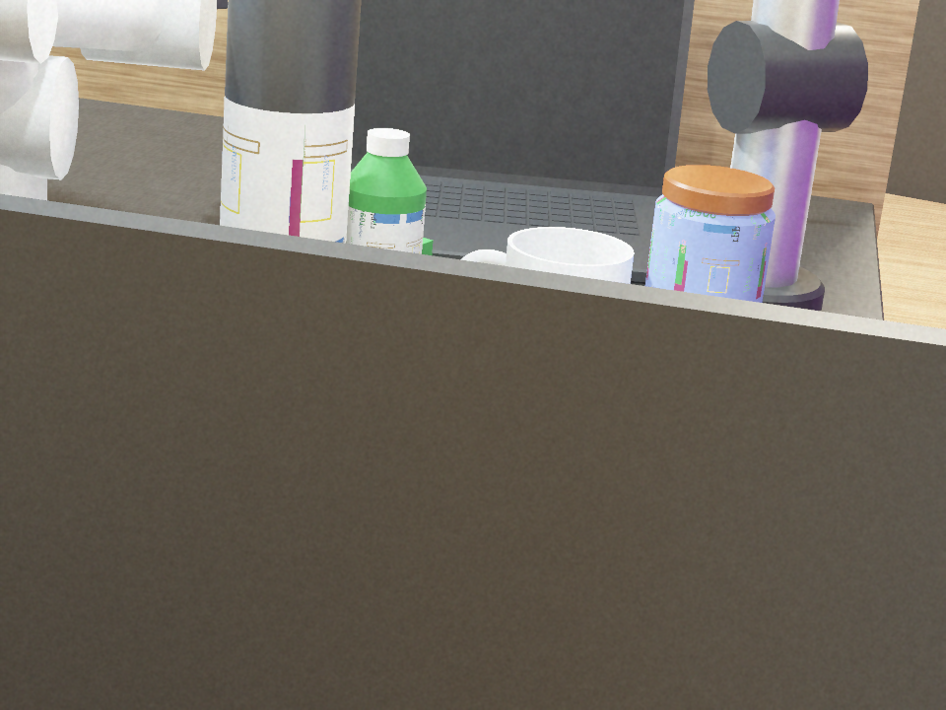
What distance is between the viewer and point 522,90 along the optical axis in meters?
1.542

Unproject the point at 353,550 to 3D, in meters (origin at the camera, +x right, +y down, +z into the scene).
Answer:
(-0.050, 0.082, 0.726)

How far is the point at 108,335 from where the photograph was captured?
0.714 meters

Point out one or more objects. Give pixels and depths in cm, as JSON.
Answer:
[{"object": "laptop", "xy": [528, 111], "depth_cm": 154.7}]

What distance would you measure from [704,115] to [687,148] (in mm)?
36

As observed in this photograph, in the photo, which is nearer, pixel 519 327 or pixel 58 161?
pixel 519 327

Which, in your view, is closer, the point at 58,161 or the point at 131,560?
the point at 131,560

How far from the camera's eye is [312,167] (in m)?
1.149

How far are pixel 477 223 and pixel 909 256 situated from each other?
2780 mm

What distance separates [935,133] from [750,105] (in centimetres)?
343.0

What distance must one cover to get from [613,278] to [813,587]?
459 millimetres

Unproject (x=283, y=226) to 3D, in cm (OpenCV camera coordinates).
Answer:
(-12.7, -8.6, 115.8)

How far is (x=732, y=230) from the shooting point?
3.608ft

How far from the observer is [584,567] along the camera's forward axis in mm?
708

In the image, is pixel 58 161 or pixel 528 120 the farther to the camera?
pixel 528 120

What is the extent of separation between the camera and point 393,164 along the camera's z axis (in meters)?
1.218

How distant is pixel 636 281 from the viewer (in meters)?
1.359

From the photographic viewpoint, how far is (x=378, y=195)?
3.975 feet
